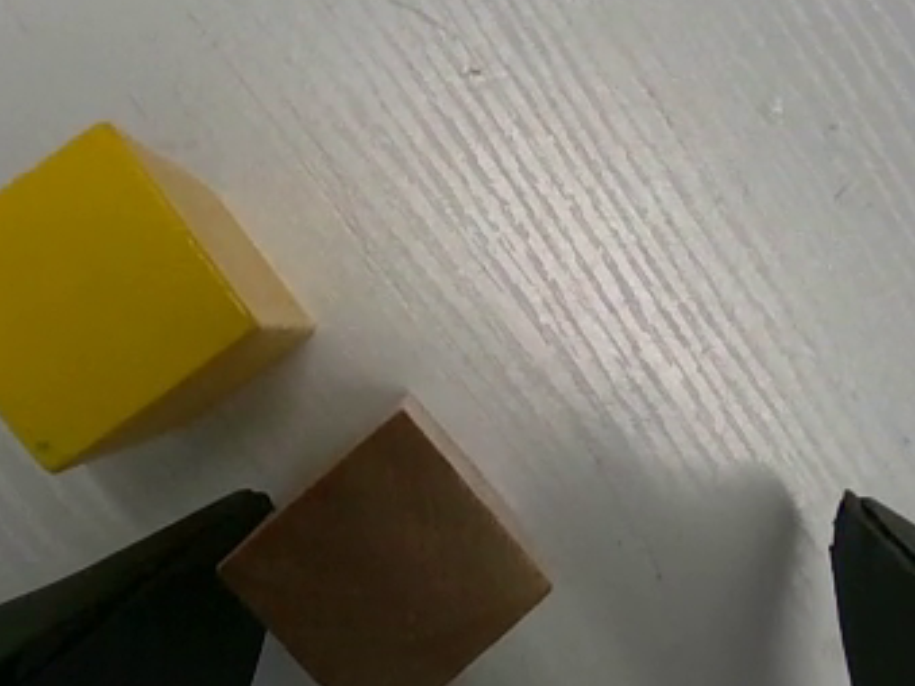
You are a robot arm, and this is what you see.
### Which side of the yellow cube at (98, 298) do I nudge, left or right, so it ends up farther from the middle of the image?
Right

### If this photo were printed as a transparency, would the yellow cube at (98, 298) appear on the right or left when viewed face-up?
Left

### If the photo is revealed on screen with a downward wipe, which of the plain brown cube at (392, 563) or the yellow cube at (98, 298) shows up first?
The yellow cube

